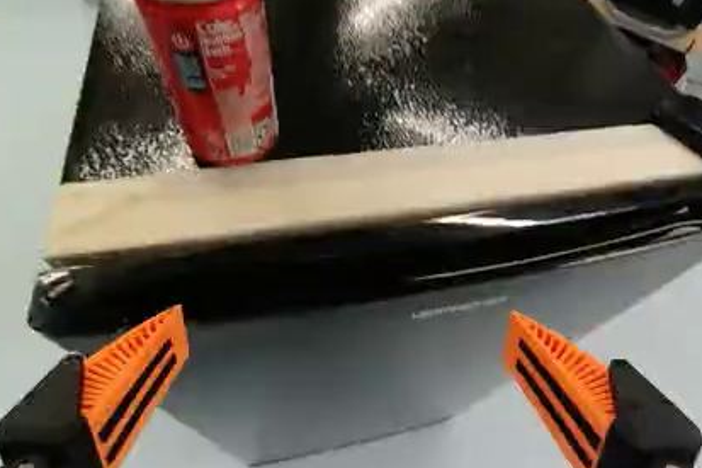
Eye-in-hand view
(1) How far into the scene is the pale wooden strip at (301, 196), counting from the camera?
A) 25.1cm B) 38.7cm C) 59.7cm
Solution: A) 25.1cm
